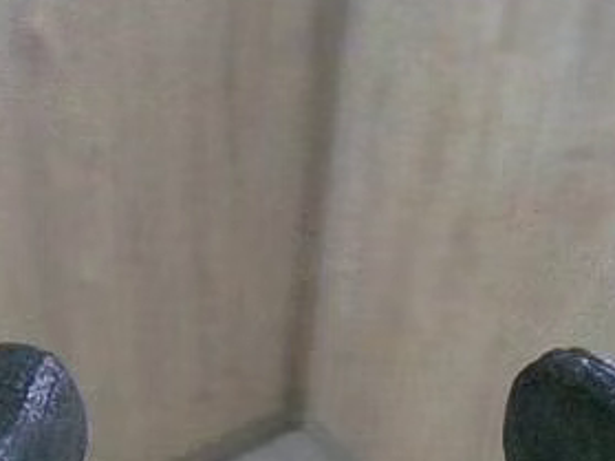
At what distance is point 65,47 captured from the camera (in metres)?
0.683

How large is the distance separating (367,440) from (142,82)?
1.629 ft

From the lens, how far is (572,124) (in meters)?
0.682

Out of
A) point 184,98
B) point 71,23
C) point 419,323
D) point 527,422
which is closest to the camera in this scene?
point 527,422

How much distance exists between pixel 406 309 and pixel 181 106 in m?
0.300

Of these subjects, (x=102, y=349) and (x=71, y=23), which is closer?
(x=71, y=23)

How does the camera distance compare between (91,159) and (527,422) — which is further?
(91,159)

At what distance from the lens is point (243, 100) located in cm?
82.0

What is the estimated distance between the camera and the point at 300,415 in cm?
111.7

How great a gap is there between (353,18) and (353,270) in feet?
0.844

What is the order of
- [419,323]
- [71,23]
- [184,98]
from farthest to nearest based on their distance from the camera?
[419,323], [184,98], [71,23]

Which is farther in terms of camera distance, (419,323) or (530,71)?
(419,323)

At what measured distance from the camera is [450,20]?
74.3 centimetres

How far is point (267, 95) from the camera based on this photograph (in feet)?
2.743

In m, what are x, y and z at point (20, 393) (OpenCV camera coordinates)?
(-0.028, 0.016, 0.084)

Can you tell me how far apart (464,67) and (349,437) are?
48.5 cm

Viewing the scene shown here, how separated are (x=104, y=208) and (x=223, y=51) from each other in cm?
16.9

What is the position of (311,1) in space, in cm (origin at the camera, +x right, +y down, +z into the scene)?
(0.1, -20.0, 81.3)

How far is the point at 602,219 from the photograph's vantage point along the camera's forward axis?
68.4 centimetres

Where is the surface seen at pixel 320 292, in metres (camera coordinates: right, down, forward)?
(0.012, 0.070, 1.001)

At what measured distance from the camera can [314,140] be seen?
0.899 m

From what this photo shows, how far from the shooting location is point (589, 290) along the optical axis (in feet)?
2.336

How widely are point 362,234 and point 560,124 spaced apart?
273 millimetres
